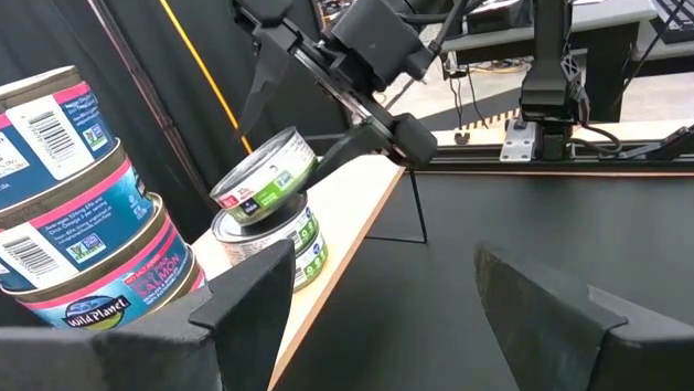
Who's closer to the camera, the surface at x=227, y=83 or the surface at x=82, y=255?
the surface at x=82, y=255
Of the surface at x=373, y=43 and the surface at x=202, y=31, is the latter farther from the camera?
yes
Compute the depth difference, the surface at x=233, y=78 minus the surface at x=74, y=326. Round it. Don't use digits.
sixty-one inches
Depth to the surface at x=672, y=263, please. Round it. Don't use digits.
sixteen inches
